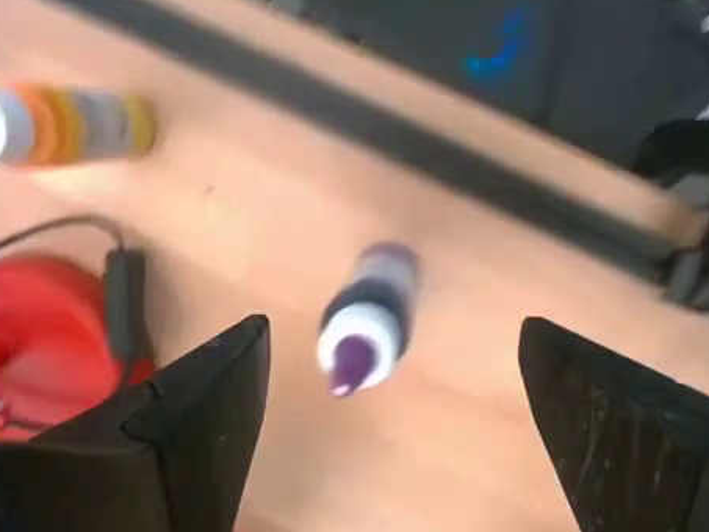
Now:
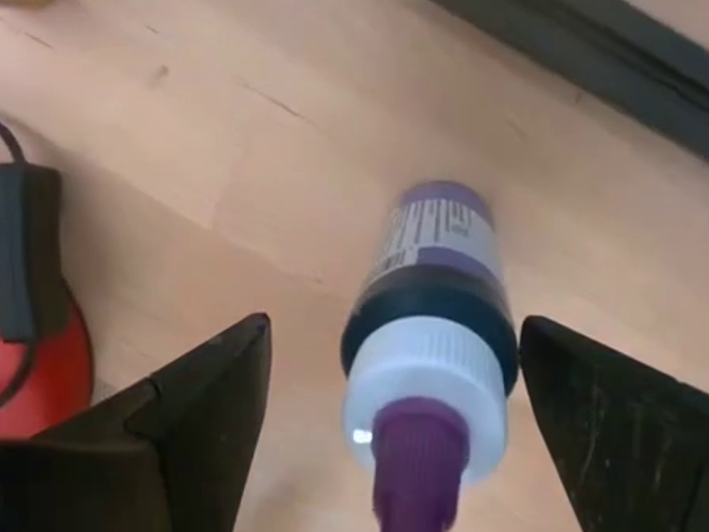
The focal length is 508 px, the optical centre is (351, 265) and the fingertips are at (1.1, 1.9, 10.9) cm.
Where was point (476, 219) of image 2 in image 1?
[404, 266]
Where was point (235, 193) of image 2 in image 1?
[256, 261]
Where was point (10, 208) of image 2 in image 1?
[119, 276]
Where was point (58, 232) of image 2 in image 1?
[144, 292]
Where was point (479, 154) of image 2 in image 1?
[403, 227]
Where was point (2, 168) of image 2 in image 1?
[111, 252]
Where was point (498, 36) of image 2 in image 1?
[408, 162]
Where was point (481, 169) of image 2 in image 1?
[404, 236]
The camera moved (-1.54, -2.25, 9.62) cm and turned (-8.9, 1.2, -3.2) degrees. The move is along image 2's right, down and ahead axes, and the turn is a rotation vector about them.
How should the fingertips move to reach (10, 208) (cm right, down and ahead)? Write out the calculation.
In image 1: (119, 276)
Lens distortion: small
Corrected for the turn = (119, 276) rotated by (8.9, -1.2, 3.2) degrees = (105, 183)
Disparity in x = 105 - 10 = 95 px
Pixels from centre = 105 - 351 = -246 px
Depth = (focal length · move right - pixels from centre · move ahead) / disparity = (508 · (-1.54) - (-246) · 9.62) / 95 = (-782.32 - (-2366.52)) / 95 = 1584.2 / 95 = 16.7 cm
Right of the camera ≈ -11.4 cm
Down from the camera ≈ -1.9 cm
From the fingertips = (right, down, depth) - fingertips = (-11.4, -1.9, 16.7) - (1.1, 1.9, 10.9) = (-12.5, -3.8, 5.8) cm
Between the fingers? no
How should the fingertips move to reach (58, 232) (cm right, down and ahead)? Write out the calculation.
In image 1: (144, 292)
Lens distortion: small
Corrected for the turn = (144, 292) rotated by (8.9, -1.2, 3.2) degrees = (131, 201)
Disparity in x = 131 - 58 = 73 px
Pixels from centre = 131 - 351 = -220 px
Depth = (focal length · move right - pixels from centre · move ahead) / disparity = (508 · (-1.54) - (-220) · 9.62) / 73 = (-782.32 - (-2116.4)) / 73 = 1334.08 / 73 = 18.3 cm
Right of the camera = (x - centre x) · depth / focal length = (58 - 351) · 18.3 / 508 = -10.6 cm
Down from the camera = (y - centre y) · depth / focal length = (232 - 265) · 18.3 / 508 = -1.2 cm
From the fingertips = (right, down, depth) - fingertips = (-10.6, -1.2, 18.3) - (1.1, 1.9, 10.9) = (-11.7, -3.1, 7.4) cm
Between the fingers? no
